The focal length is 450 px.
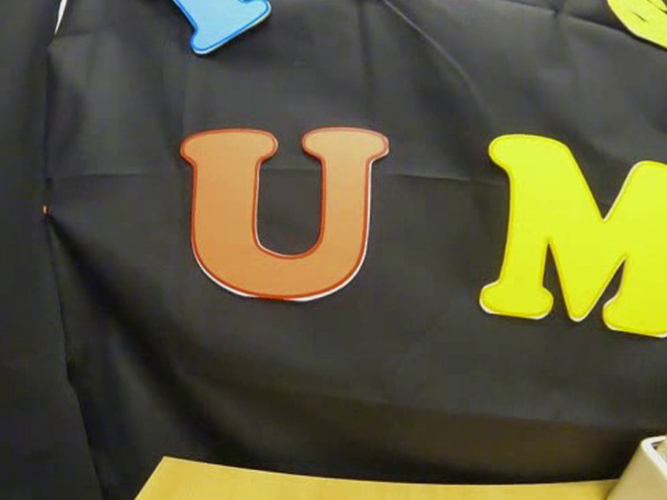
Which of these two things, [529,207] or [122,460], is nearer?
[529,207]

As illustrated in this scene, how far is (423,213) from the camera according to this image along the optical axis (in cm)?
59.1

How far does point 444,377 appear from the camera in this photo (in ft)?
1.936

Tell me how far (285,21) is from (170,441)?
873 mm

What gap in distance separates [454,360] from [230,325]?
33.9cm

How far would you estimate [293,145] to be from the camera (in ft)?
2.071

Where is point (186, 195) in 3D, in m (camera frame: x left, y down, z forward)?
(0.228, -0.107, 0.667)

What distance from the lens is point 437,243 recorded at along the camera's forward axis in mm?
588

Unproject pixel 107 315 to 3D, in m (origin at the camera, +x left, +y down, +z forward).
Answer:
(0.406, 0.124, 0.697)

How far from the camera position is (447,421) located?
23.41 inches

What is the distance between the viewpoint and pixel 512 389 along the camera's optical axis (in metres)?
0.570

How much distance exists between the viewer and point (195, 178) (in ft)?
2.166

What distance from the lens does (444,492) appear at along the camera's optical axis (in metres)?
0.592

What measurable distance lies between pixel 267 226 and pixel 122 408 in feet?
1.586

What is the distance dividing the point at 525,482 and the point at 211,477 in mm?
560

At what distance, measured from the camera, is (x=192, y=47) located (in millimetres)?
660

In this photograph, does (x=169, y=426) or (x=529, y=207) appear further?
(x=169, y=426)

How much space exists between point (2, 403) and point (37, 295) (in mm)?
245

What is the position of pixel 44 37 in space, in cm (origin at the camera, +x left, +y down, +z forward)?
(51.5, -54.0, 64.1)

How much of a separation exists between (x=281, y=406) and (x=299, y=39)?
0.662m
